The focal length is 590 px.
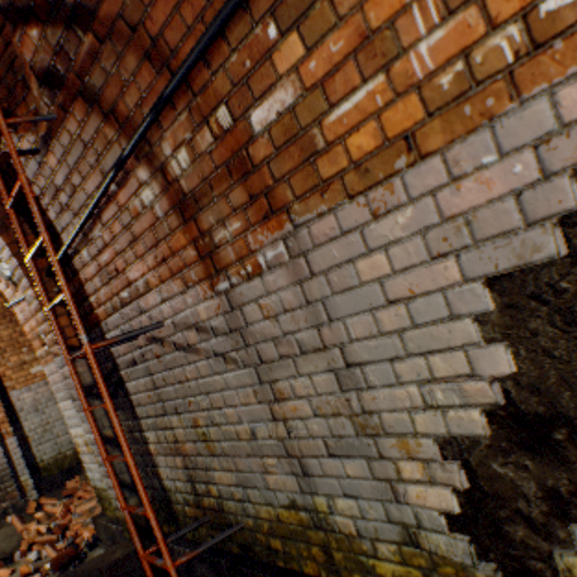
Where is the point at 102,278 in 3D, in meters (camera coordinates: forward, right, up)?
(3.78, -1.21, 0.05)

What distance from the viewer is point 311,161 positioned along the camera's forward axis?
6.85 ft

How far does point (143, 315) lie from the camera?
3503mm

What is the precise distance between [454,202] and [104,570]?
369cm

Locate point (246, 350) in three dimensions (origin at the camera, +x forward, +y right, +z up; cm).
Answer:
(275, -20, -30)

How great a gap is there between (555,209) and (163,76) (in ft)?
5.56

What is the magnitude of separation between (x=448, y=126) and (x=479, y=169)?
0.14 m

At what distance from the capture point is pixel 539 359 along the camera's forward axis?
1.65m

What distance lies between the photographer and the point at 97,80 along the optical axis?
9.37 feet

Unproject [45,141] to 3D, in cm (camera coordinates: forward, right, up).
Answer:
(349, -144, 85)

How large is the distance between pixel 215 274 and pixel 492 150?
58.1 inches

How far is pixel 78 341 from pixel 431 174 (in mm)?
3364

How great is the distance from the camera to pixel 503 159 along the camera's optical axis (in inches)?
62.4

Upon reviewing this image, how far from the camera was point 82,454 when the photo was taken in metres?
5.54

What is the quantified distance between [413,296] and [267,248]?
0.72m

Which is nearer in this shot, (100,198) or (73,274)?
(100,198)

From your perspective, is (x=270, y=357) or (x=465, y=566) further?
(x=270, y=357)

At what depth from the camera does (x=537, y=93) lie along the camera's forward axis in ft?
4.87

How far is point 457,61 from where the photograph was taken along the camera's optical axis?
161cm

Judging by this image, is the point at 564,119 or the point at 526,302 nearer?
the point at 564,119

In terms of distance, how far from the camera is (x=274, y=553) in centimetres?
310

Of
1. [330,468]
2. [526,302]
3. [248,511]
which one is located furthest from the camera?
[248,511]

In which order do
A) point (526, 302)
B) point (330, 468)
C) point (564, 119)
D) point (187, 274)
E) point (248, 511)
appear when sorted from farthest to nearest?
1. point (248, 511)
2. point (187, 274)
3. point (330, 468)
4. point (526, 302)
5. point (564, 119)
